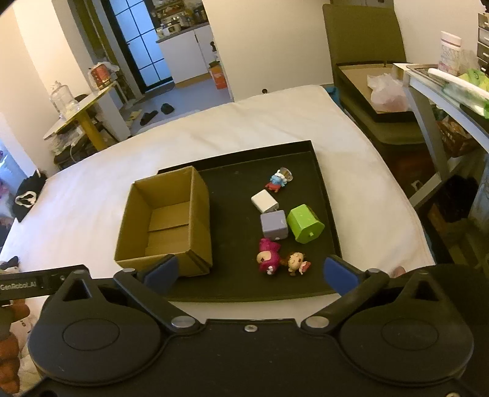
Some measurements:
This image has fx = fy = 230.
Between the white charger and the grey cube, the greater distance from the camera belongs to the white charger.
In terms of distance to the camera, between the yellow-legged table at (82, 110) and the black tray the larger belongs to the yellow-legged table.
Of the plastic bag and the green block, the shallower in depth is the green block.
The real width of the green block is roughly 0.051 m.
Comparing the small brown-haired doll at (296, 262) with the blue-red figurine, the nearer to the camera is the small brown-haired doll.
